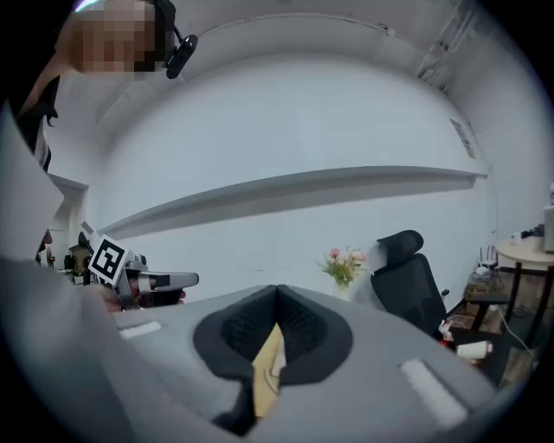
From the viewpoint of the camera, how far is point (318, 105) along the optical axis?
699 mm

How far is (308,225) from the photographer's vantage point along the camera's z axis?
2.591ft

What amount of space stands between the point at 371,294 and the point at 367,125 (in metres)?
1.142

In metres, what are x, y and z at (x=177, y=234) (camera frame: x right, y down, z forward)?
(-0.769, 0.102, 0.862)

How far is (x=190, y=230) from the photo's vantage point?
855 millimetres

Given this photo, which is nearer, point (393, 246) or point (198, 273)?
point (393, 246)

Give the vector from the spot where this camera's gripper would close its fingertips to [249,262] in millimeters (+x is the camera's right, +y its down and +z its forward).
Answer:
(-171, 212, 690)

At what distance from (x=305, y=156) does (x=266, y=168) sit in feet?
0.745

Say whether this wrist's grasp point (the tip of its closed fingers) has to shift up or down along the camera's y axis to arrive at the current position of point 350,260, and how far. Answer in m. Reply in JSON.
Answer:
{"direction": "down", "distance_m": 0.101}

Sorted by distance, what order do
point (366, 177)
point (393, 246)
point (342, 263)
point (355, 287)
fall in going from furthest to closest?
point (366, 177) > point (355, 287) > point (393, 246) > point (342, 263)

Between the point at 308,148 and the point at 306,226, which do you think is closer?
the point at 308,148

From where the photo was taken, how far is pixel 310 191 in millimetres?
810

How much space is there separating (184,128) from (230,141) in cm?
48.4

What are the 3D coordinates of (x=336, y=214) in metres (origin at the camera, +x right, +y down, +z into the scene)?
(0.367, -0.042, 0.782)

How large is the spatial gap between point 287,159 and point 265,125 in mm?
295

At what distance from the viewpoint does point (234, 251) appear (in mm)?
812

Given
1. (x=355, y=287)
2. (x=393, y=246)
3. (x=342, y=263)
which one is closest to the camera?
(x=342, y=263)

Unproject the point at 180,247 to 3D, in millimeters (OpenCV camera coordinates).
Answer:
(-739, 206, 850)

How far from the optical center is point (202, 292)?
2.625 ft

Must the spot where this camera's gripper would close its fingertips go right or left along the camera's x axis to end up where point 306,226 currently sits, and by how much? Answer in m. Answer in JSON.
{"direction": "right", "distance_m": 0.185}

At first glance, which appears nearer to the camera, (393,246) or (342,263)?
(342,263)

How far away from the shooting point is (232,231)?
0.826 meters

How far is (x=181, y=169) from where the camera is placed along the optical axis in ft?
2.354

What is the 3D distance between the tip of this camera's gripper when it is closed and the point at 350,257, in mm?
472

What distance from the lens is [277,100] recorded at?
0.722 meters

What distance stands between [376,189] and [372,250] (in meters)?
0.418

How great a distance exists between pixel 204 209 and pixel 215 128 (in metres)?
0.570
